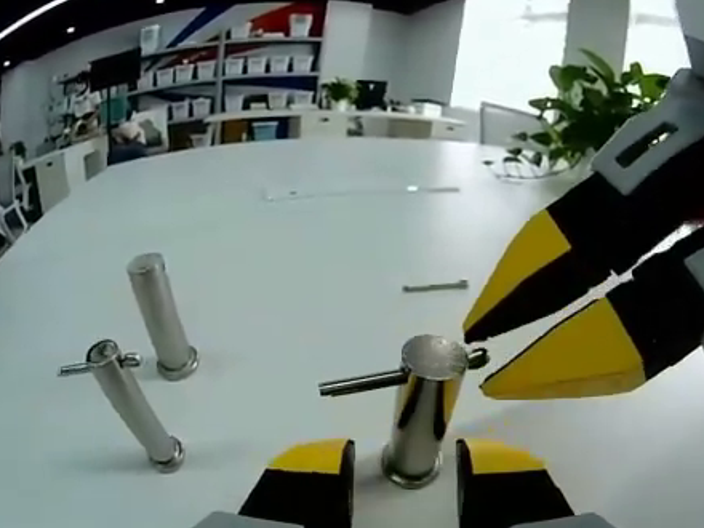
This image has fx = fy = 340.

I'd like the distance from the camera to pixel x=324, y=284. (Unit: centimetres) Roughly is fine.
25 cm
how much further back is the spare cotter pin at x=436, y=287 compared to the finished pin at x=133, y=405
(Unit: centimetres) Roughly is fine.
15 cm
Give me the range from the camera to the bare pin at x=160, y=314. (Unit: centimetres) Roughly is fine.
15 cm
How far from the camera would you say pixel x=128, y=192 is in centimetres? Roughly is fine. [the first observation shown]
50 cm
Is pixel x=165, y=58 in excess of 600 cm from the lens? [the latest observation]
No
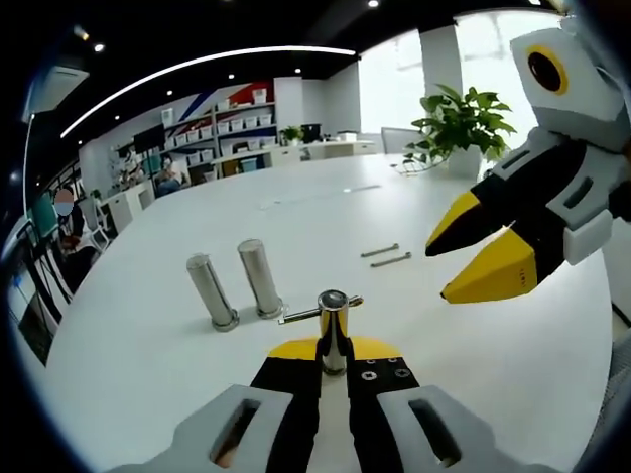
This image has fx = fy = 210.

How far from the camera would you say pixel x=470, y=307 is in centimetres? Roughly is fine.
15 cm
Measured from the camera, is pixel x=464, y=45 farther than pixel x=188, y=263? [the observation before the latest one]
Yes
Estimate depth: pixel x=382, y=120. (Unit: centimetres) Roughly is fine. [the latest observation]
334 cm
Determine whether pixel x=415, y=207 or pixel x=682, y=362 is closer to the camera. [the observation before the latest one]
Pixel x=682, y=362
